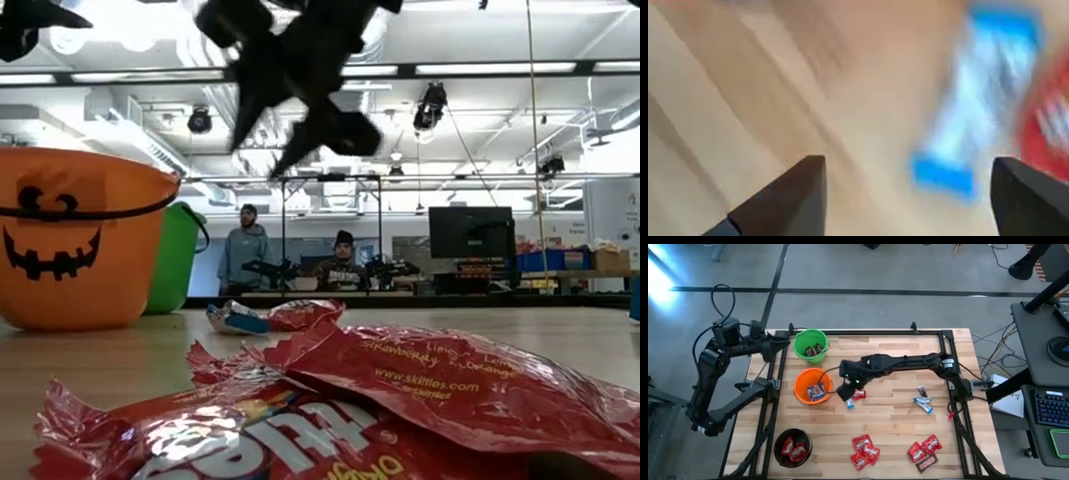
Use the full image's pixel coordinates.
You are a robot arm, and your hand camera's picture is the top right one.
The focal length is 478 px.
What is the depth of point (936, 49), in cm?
24.1
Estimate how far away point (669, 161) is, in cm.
31.7
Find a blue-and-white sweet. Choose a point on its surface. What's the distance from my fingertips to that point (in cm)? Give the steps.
Where the fingertips would meet: at (923, 183), depth ≈ 10.9 cm
Blue-and-white sweet: at (975, 99), depth ≈ 21.9 cm
Ahead = object depth − fingertip depth = 21.9 − 10.9 = 11.0 cm
Right of the fingertips ≈ 3.5 cm
Down from the fingertips ≈ -2.0 cm
Total distance = √(ahead² + right² + down²) = √(11.0² + 3.5² + (-2.0)²) = 11.7 cm
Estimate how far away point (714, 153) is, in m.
0.301
